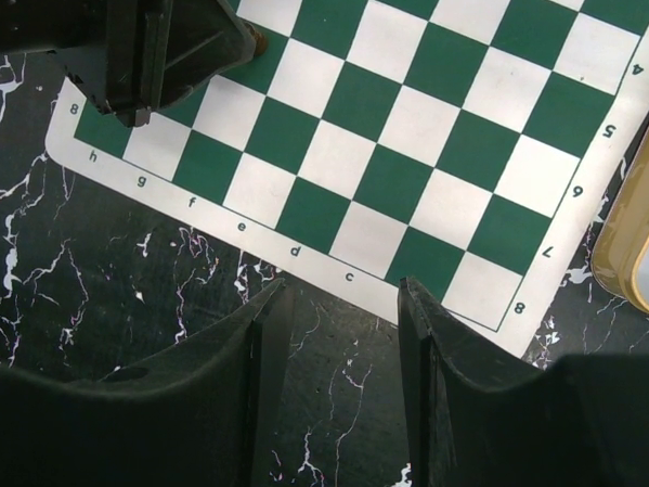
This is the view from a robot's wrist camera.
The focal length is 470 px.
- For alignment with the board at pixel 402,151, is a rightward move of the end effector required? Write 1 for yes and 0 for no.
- 1
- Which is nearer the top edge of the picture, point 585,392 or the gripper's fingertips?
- The gripper's fingertips are closer to the top edge than point 585,392.
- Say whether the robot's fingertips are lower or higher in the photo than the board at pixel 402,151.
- The robot's fingertips are lower in the photo.
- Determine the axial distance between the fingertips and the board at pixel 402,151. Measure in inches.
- About 5 in, forward only.
